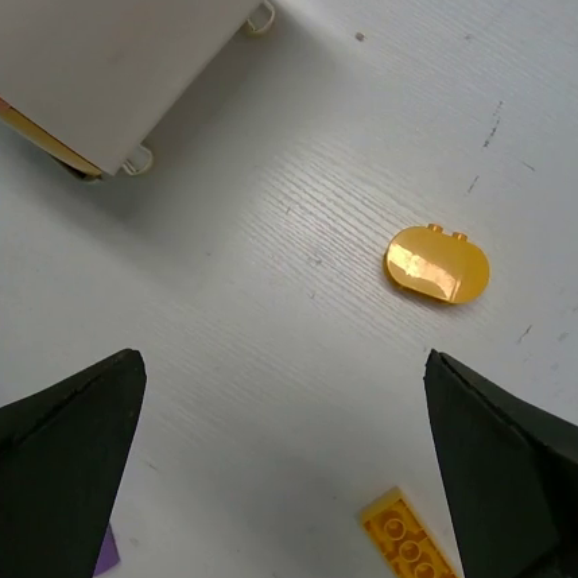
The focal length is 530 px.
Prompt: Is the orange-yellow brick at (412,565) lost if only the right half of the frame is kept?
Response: no

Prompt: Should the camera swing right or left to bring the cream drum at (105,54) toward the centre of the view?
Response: left

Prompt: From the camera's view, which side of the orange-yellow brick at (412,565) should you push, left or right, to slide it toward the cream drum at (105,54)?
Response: right

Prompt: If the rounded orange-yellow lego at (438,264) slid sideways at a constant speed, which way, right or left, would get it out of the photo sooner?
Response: right

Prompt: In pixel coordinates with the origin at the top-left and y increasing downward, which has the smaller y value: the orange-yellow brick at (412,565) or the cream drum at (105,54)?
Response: the cream drum

